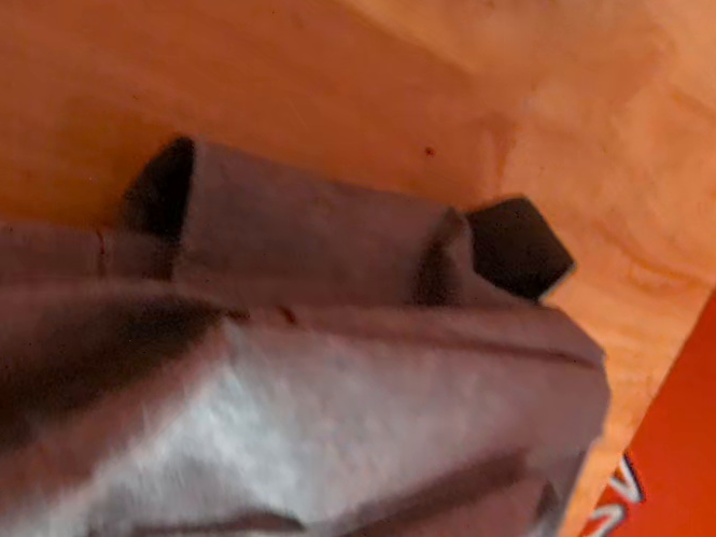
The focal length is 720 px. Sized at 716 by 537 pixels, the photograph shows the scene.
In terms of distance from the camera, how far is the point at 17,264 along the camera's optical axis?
0.449 ft

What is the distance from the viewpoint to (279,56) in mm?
184

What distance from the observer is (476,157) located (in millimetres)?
272

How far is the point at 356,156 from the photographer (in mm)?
222

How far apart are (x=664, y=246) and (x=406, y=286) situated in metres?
0.26

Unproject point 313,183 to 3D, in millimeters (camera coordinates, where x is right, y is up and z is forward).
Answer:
(-13, 20, 198)

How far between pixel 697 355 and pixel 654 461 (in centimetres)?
7.9

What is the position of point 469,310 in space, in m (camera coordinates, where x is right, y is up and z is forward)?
(0.027, -0.012, 0.219)

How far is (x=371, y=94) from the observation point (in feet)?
0.71

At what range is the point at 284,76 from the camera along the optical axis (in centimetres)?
18.8

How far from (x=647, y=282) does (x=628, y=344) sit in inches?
1.51

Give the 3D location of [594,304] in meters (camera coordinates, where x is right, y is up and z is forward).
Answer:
(0.106, -0.019, 0.407)

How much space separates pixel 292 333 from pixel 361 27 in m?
0.08

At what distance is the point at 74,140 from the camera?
14.4 centimetres

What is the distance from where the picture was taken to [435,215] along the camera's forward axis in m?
0.24

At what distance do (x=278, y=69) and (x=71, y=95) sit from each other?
58 millimetres

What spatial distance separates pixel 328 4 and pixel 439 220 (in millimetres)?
75

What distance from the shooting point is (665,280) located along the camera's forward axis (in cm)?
47.3
